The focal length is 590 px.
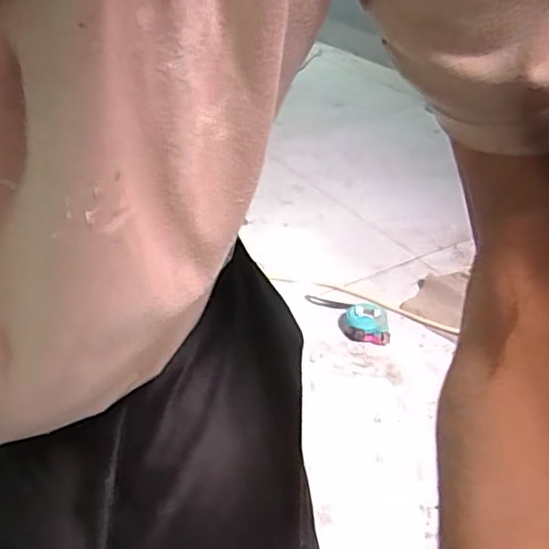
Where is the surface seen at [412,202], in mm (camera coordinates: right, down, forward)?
(291, -152, 1236)

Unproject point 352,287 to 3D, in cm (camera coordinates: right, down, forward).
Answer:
(13.1, 2.2, 98.8)

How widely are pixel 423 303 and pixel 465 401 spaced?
2.662 feet

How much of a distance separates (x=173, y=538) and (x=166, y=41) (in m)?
0.342

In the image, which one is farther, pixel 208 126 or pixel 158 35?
pixel 208 126

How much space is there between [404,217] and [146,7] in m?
1.066

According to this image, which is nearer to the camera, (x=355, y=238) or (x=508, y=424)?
(x=508, y=424)

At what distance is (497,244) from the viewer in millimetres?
207

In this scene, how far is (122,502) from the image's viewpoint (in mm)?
417

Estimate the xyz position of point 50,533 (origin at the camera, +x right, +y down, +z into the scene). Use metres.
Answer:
(-0.162, 0.187, 0.425)

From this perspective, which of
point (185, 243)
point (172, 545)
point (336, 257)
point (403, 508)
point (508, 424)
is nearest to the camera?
point (508, 424)

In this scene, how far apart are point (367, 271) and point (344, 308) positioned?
0.184 m

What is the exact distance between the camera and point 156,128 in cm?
19.4

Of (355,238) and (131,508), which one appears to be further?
(355,238)

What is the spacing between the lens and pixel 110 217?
19.3 centimetres

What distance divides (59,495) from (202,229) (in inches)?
12.04

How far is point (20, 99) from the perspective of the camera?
177 millimetres

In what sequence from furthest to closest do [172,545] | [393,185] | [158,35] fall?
1. [393,185]
2. [172,545]
3. [158,35]

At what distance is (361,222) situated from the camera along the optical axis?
1166 mm

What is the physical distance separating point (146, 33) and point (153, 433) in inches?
12.41

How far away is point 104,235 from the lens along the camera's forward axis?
7.71 inches

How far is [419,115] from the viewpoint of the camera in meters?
1.540

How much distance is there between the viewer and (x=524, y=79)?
171mm
